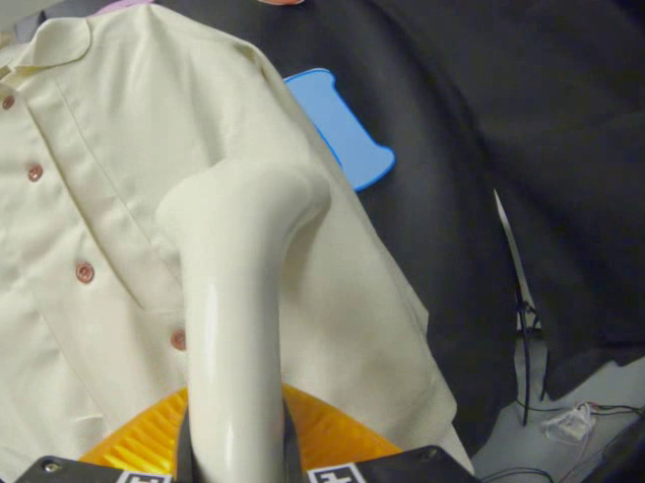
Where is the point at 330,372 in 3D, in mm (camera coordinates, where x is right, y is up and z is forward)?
(9, -95, 198)

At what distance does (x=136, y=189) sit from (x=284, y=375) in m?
0.17

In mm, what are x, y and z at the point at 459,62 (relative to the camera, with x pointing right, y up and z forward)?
(354, 468, 625)

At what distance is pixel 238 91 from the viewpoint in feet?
0.75

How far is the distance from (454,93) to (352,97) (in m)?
0.26

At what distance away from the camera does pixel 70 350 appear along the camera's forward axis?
0.16 meters

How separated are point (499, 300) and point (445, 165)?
0.42m

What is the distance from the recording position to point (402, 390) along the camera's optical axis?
20.6 cm

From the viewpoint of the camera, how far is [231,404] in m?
0.09

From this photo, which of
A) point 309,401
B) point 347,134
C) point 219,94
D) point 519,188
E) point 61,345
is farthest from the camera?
point 519,188

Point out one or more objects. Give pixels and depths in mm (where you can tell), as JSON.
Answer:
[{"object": "cream short-sleeved shirt", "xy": [60, 205], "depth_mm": 174}, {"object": "white plug", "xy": [563, 423]}, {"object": "garment steamer", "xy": [233, 306]}]

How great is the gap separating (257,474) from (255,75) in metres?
0.29

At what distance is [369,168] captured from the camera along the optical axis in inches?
25.46

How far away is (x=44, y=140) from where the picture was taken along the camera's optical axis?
0.579ft

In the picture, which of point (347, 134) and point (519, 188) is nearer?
point (347, 134)

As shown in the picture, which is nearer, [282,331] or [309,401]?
[309,401]

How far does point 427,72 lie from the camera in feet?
2.21

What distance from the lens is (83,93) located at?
196mm
